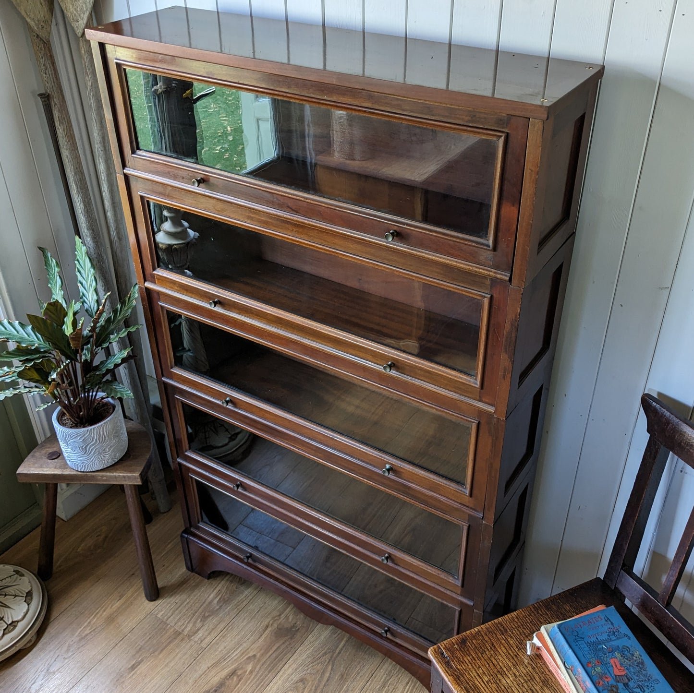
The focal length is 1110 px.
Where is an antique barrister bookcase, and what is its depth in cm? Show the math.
Location: (350, 304)
Edges: (301, 27), (422, 677)
Span in the image = sqrt((422 - 301)^2 + (677 - 27)^2) = 661 px
Physical span: about 128.5 cm
Distance from the camera = focal length * physical span / span in the image = 1110 * 128.5 / 661 = 215.8 cm
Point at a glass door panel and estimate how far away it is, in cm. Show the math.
Location: (322, 149)
Edges: (130, 104), (494, 191)
Span in the image = sqrt((494 - 130)^2 + (191 - 104)^2) = 374 px
Physical span: about 67.7 cm
Distance from the camera = focal length * physical span / span in the image = 1110 * 67.7 / 374 = 200.9 cm
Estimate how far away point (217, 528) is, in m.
2.78
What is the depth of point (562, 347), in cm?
226.3
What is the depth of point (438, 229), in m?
1.92
